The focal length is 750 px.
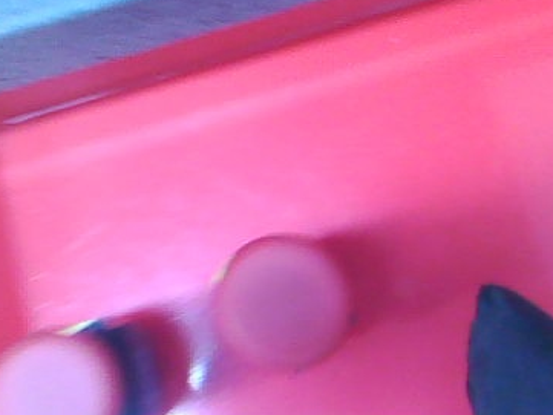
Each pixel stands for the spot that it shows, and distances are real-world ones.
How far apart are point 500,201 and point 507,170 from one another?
0.012 metres

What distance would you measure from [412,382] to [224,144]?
4.41 inches

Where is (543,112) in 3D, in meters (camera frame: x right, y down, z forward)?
(0.101, -0.037, 0.296)

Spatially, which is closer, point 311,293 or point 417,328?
point 311,293

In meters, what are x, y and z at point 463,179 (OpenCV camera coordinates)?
(0.070, -0.011, 0.293)

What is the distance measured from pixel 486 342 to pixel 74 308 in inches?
8.18

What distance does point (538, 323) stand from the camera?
0.104m

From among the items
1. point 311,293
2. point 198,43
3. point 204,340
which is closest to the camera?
point 311,293

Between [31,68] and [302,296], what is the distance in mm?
115

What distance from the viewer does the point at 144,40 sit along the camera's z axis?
242 millimetres

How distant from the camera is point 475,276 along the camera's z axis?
287 mm

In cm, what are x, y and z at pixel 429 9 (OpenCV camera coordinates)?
(6.1, -7.9, 30.3)

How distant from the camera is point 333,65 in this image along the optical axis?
0.302 meters

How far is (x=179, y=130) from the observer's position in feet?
0.983

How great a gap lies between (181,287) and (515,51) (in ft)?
0.522

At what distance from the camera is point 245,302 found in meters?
0.212

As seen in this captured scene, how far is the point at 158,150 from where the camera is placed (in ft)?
0.979

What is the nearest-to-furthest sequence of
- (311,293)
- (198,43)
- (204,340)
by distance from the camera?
(311,293) → (198,43) → (204,340)

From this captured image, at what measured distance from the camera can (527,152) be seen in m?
0.294

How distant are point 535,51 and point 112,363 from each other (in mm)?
200

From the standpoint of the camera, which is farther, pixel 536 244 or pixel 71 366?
pixel 536 244

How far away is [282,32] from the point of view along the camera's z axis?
0.280m

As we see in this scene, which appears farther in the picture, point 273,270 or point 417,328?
point 417,328
